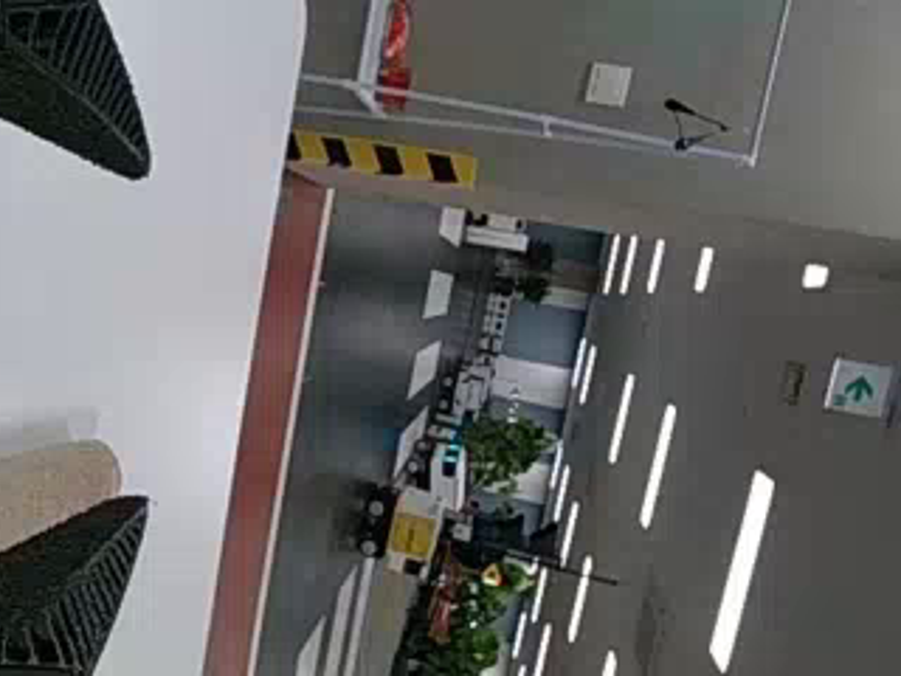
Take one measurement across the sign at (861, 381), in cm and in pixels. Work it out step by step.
Real size ≈ 20.8 cm
Edges: (855, 412), (865, 365)
Size in the image = √((865 - 855)² + (412 - 365)²) = 48 px
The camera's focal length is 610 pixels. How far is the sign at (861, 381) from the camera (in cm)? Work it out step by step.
Depth = focal length · real size / size in the image = 610 · 20.8 / 48 = 264.3 cm
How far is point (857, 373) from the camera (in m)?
2.621
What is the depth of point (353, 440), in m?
4.701
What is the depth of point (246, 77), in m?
0.461
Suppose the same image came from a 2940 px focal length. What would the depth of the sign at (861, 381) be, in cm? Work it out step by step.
Depth = focal length · real size / size in the image = 2940 · 20.8 / 48 = 1274.0 cm
